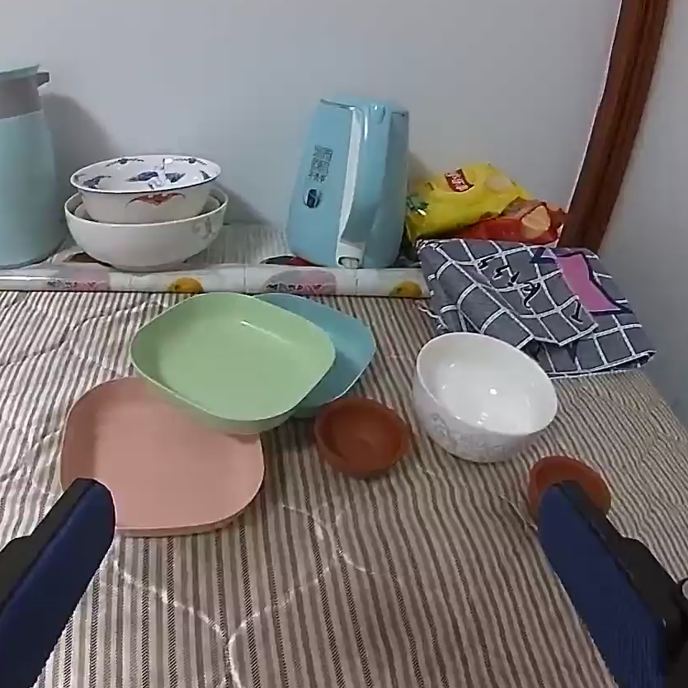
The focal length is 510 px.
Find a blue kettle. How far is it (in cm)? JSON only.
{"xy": [351, 188], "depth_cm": 53.5}
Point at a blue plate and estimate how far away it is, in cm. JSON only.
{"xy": [351, 336], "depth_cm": 47.6}
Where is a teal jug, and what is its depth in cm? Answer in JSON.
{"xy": [12, 199], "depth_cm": 48.6}
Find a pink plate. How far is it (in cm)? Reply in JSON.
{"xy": [172, 474], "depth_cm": 34.3}
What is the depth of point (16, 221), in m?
0.50
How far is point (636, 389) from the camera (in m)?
0.51
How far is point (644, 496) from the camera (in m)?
0.38
